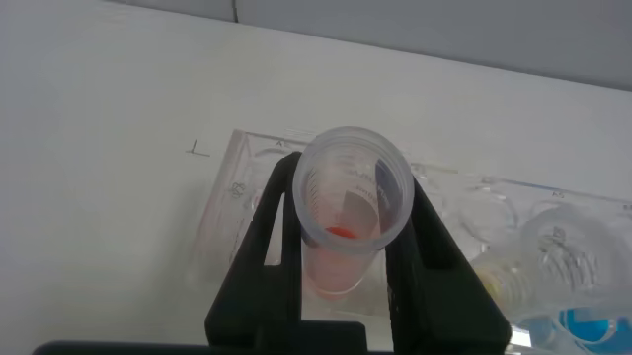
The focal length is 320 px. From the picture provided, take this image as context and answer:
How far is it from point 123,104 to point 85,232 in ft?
0.360

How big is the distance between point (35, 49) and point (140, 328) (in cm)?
26.9

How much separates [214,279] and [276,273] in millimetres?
146

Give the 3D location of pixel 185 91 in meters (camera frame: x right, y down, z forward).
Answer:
(-0.109, -0.076, 0.272)

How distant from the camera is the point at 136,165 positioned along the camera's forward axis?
23.6 cm

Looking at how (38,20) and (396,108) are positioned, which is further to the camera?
(38,20)

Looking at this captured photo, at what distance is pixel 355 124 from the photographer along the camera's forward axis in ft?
0.883

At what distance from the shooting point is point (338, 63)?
0.300m

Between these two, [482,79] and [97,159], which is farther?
[482,79]

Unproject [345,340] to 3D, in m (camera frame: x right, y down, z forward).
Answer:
(0.006, 0.029, 0.058)

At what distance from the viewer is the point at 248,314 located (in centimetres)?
6.3

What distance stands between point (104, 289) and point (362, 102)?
235 mm

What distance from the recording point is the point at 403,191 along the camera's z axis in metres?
0.089

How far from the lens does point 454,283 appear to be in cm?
7.0

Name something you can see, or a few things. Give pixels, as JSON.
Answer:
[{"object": "clear rack", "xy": [229, 202]}]

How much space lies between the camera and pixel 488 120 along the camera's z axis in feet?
0.919

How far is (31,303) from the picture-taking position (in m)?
0.189

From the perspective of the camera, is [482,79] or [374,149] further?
[482,79]
